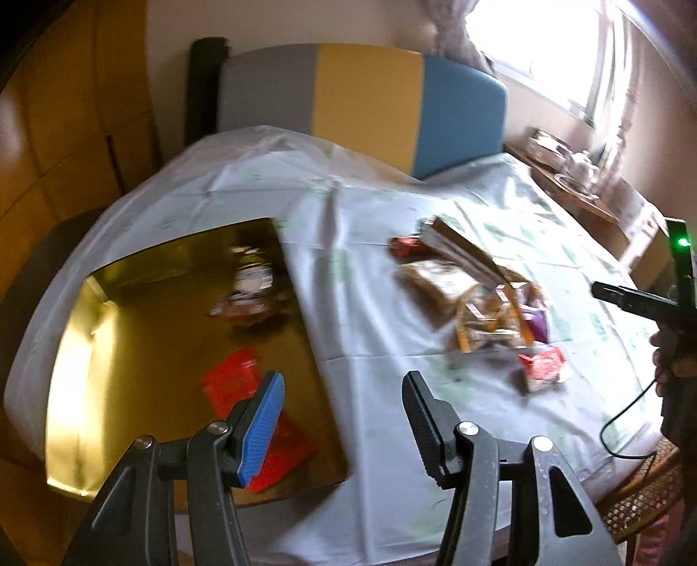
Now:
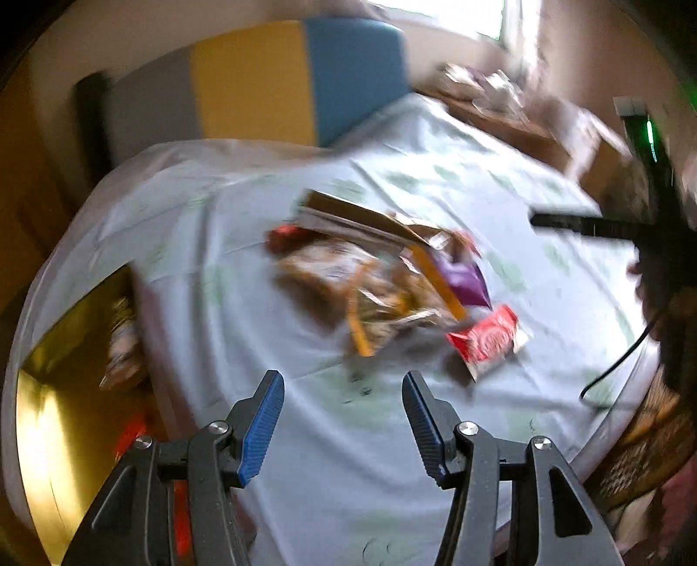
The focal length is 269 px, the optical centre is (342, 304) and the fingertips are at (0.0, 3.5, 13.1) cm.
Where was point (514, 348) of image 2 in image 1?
[558, 380]
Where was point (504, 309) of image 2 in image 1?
[556, 350]
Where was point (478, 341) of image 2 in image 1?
[538, 365]
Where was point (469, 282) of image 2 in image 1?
[538, 321]
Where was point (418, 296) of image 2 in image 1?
[505, 320]
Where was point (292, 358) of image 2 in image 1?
[406, 340]
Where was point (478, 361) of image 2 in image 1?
[535, 380]
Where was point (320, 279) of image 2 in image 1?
[437, 287]
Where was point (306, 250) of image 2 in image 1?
[425, 262]
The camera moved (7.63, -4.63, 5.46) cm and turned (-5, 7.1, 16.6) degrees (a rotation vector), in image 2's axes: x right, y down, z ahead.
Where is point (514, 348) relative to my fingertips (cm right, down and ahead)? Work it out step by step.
Match in image 1: (558, 380)
Lens distortion: too large to triangulate
Depth ≈ 21.0 cm
Right of the camera ≈ 15.9 cm
Down from the camera ≈ 4.1 cm
Offset = (right, down, depth) - fingertips = (15.9, 4.1, 21.0) - (0.0, 3.5, 13.1) = (15.9, 0.6, 7.9) cm
Between the fingers? no
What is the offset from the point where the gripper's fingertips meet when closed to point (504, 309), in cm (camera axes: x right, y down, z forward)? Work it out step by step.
Match in image 1: (556, 350)
Lens distortion: too large to triangulate
Depth ≈ 23.3 cm
Right of the camera ≈ 16.2 cm
Down from the camera ≈ 0.5 cm
Offset = (right, down, depth) - fingertips = (16.2, 0.5, 23.3) - (0.0, 3.5, 13.1) = (16.2, -3.0, 10.2) cm
Between the fingers? no
